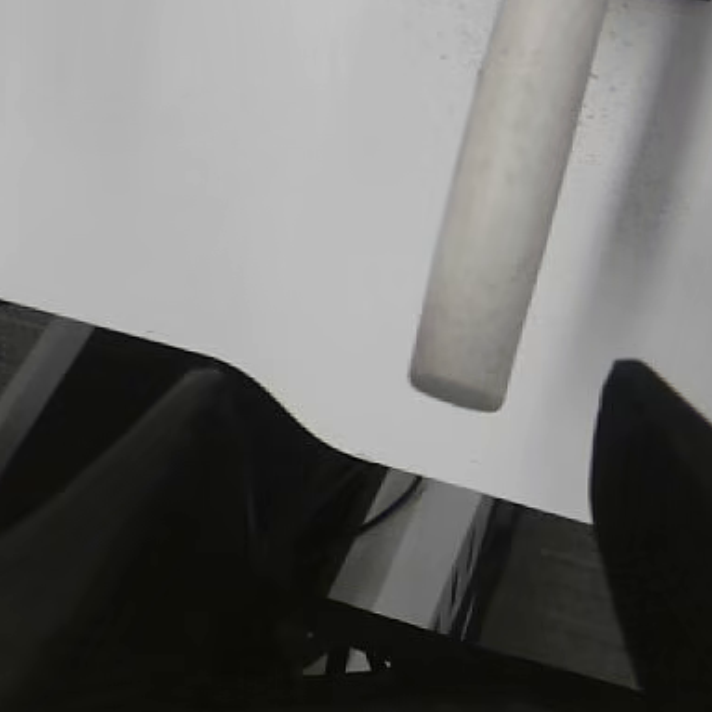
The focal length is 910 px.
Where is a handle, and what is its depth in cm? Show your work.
Position in the image: (536, 69)
Endpoints: (472, 103), (573, 129)
Span in pixels = √((573 − 472)² + (129 − 103)²) = 104 px
Actual span ≈ 1.8 cm
Depth = focal length × actual span / span in pixels = 910 × 1.8 / 104 = 15.8 cm
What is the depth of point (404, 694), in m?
0.38
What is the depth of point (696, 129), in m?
0.29
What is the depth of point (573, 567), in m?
1.21
